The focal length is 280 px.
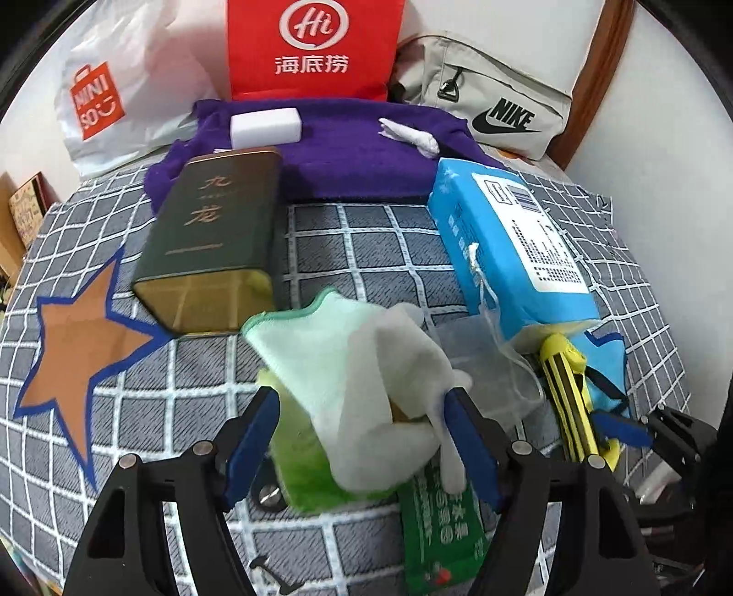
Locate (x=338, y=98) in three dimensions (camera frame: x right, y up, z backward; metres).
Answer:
(-0.032, 0.302, -0.299)

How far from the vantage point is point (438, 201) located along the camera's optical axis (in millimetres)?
218

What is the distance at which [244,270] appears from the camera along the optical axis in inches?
4.53

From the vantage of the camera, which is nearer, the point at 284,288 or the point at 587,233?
the point at 284,288

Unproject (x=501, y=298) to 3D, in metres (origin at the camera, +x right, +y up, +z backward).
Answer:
(0.080, 0.012, -0.148)

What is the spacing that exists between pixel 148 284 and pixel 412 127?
378mm

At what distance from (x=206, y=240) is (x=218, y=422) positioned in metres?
0.096

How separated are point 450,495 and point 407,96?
0.490 metres

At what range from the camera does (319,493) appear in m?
0.105

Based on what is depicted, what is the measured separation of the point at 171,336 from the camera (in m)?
0.153

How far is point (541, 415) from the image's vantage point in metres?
0.159

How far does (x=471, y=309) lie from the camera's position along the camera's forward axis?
0.619ft

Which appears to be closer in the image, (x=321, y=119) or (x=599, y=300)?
(x=599, y=300)

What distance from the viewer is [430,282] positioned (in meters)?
0.201

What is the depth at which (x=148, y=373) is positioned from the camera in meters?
0.139

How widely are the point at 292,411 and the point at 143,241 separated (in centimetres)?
20.5

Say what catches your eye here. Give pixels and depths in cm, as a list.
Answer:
- dark green tin (215,239): 11.8 cm
- rolled white cloth (412,135): 28.1 cm
- white block (265,125): 24.4 cm
- purple towel (358,151): 27.8 cm
- green packet (439,532): 11.5 cm

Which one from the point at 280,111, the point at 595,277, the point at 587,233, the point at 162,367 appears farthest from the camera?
the point at 587,233
